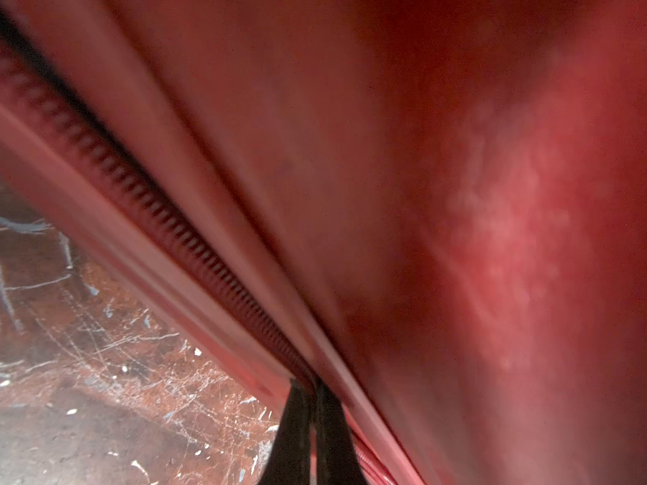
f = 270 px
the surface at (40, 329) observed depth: 4.7 inches
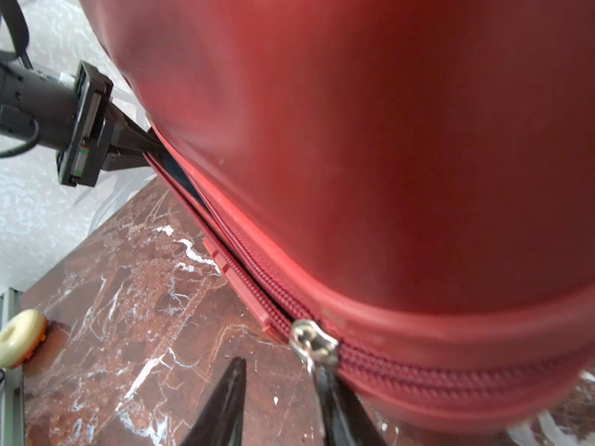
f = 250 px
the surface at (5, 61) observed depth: 7.1 inches
